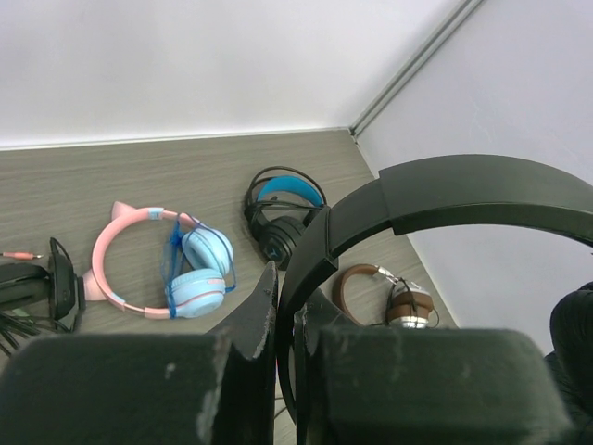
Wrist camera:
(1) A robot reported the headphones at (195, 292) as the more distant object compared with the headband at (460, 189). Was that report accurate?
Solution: yes
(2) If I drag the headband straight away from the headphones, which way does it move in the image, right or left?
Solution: right
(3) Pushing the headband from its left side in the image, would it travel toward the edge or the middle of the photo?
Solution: the edge
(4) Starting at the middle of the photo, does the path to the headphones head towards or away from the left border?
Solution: towards
